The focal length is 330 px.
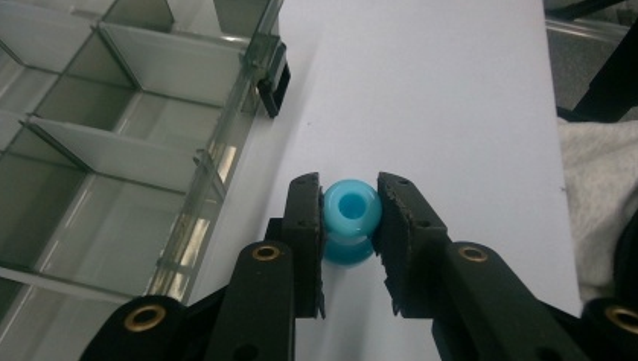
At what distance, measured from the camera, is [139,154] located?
0.12m

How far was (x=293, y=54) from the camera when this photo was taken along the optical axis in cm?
19.1

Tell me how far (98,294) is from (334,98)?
0.14 metres

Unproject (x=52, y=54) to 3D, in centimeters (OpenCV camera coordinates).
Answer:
(-12.9, -6.1, 15.9)

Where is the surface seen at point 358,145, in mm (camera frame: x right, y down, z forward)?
(20, -18, 167)

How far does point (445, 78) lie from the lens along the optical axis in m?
0.19

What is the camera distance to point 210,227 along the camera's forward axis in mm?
143

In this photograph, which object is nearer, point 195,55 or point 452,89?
point 195,55

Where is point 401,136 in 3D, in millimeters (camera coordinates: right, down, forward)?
(43, -23, 171)

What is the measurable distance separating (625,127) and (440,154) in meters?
0.22

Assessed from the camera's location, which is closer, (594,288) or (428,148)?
(428,148)

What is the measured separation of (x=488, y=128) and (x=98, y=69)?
0.19 meters

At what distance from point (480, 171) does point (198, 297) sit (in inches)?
5.63

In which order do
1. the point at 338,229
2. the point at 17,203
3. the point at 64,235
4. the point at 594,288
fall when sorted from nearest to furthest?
1. the point at 338,229
2. the point at 17,203
3. the point at 64,235
4. the point at 594,288

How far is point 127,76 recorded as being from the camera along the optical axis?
159mm

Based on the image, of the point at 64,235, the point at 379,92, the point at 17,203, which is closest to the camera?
the point at 17,203

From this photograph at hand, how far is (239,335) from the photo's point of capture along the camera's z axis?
0.157 feet

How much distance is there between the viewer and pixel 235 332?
1.91 inches

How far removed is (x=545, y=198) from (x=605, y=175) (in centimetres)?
13.0

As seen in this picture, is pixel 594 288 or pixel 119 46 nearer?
pixel 119 46

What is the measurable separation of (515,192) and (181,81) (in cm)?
17.0

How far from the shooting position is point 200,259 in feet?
0.45

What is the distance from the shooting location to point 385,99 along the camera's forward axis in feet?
0.59
